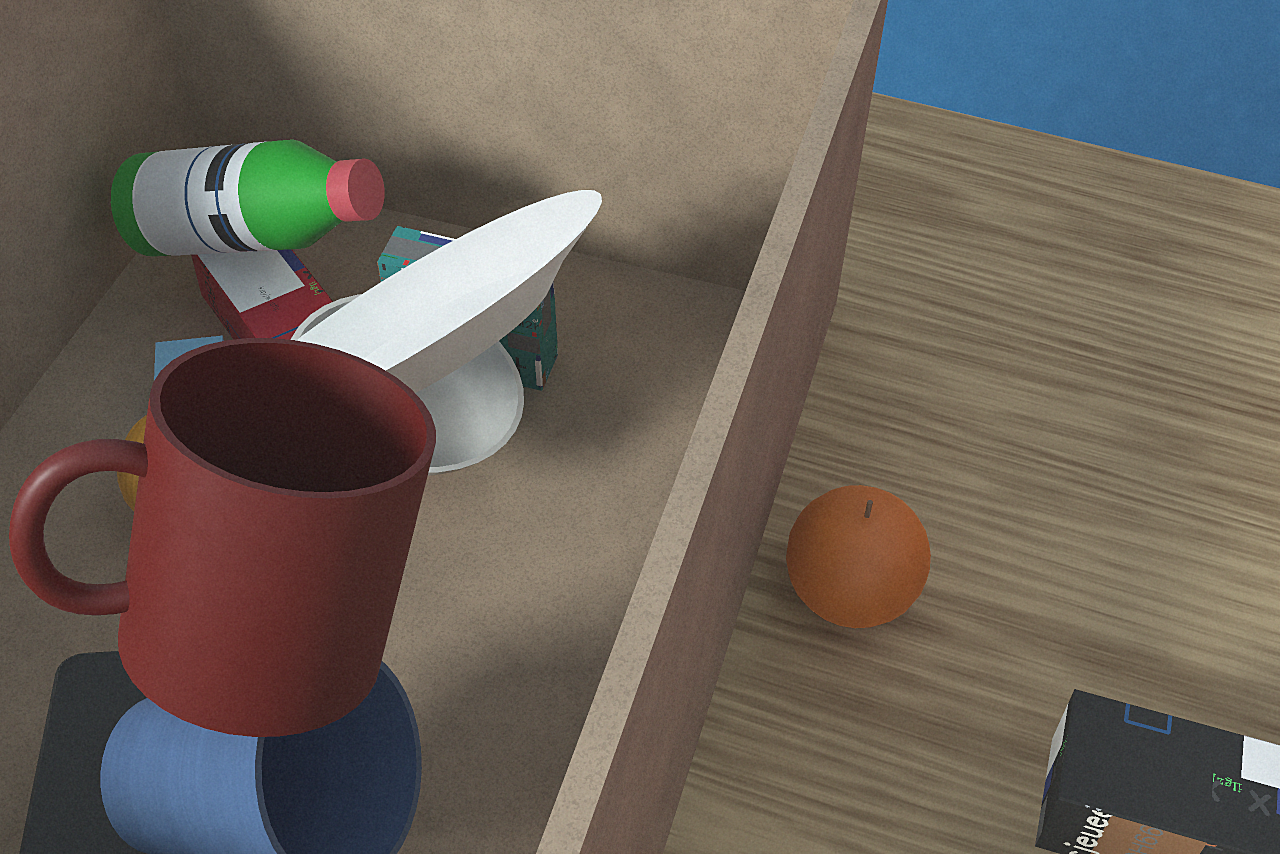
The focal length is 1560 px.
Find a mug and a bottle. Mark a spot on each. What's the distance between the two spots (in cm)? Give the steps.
Mug: at (244, 556), depth ≈ 46.1 cm
Bottle: at (239, 198), depth ≈ 76.7 cm
Offset in the image plane ≈ 17.1 cm
Depth offset = 76.7 - 46.1 = 30.6 cm
Total distance = √(offset in the image plane² + depth offset²) = √(17.1² + 30.6²) = 35.1 cm
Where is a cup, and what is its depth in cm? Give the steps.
Pixel: (304, 782)
Edges: (103, 757), (420, 757)
Apparent size = 420 - 103 = 317 px
Actual size ≈ 11.4 cm
Depth = focal length · actual size / apparent size = 1560 · 11.4 / 317 = 56.1 cm
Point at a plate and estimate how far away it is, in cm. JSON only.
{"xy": [460, 293], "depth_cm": 72.2}
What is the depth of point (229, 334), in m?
0.849
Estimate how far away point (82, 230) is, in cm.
82.9
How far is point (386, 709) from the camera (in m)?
0.581
